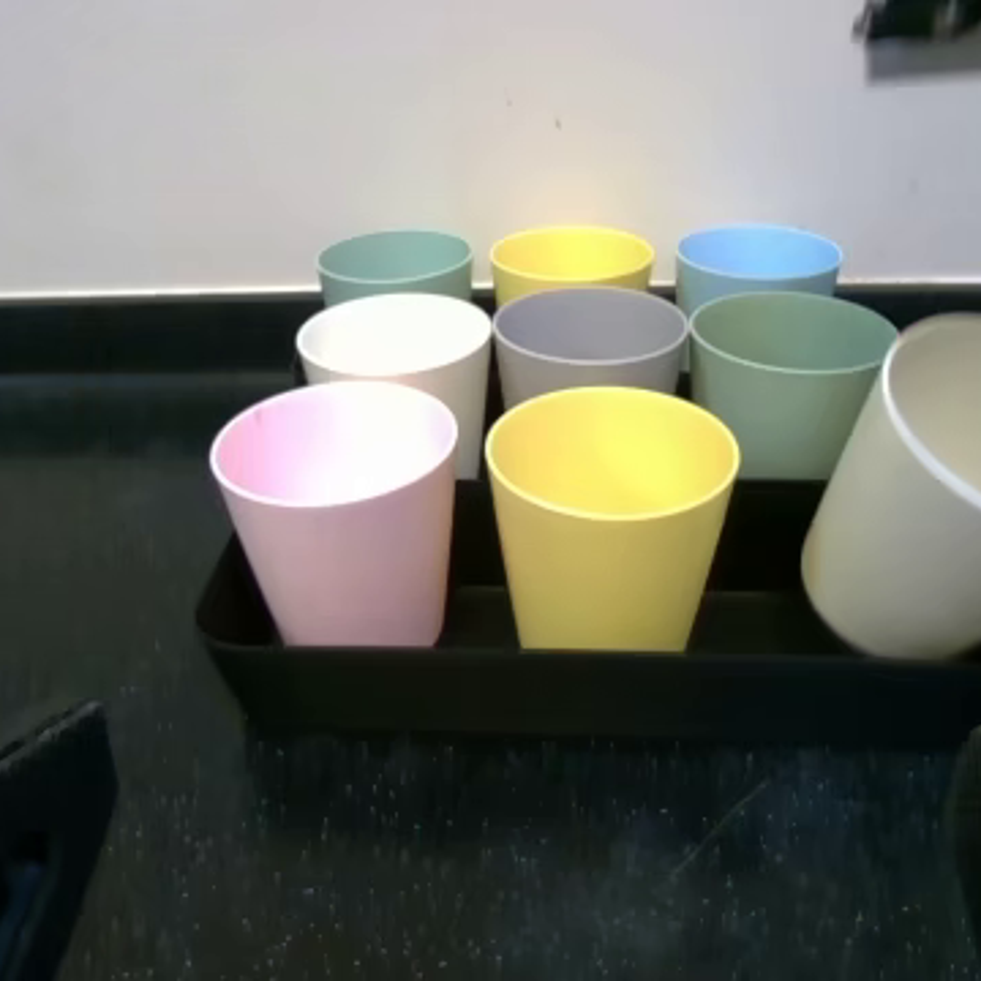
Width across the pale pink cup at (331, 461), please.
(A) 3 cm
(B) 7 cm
B
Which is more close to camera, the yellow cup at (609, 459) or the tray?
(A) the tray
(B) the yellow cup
A
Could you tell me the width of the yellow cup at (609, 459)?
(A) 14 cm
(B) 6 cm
B
